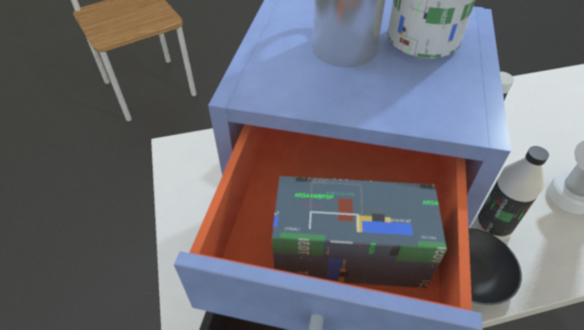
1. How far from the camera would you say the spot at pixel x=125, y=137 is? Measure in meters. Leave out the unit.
2.254
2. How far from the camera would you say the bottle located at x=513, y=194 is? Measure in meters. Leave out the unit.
0.706
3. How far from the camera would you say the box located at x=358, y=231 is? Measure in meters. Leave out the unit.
0.354
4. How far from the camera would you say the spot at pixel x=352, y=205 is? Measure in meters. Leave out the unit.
0.370
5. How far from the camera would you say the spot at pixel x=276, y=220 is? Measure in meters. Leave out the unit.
0.361
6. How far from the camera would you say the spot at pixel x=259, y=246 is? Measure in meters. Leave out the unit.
0.426
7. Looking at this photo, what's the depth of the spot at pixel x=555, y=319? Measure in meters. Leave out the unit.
1.614
